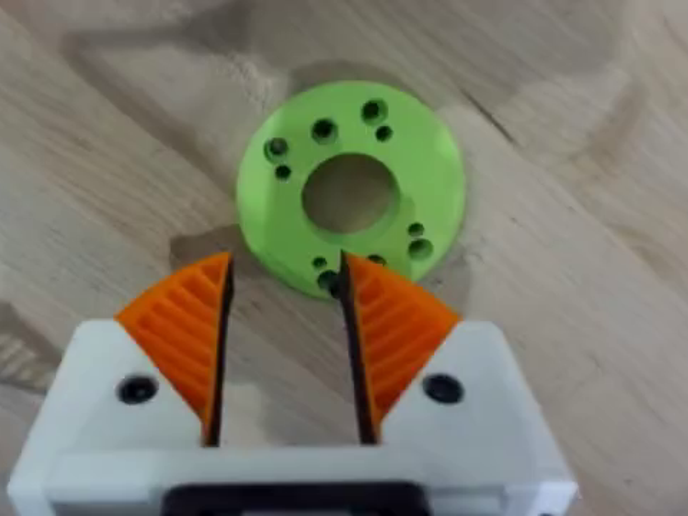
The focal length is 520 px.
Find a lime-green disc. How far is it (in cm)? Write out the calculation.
Position in the image: (351, 116)
Opposite edges: (238, 205), (462, 166)
Size in pixels = sqrt((462 - 238)**2 + (205 - 166)**2) = 227 px
Real size ~ 8.7 cm
Distance = focal length * real size / size in pixels = 520 * 8.7 / 227 = 19.9 cm
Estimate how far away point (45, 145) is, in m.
0.216
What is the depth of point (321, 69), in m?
0.204
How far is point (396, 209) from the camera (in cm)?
20.4
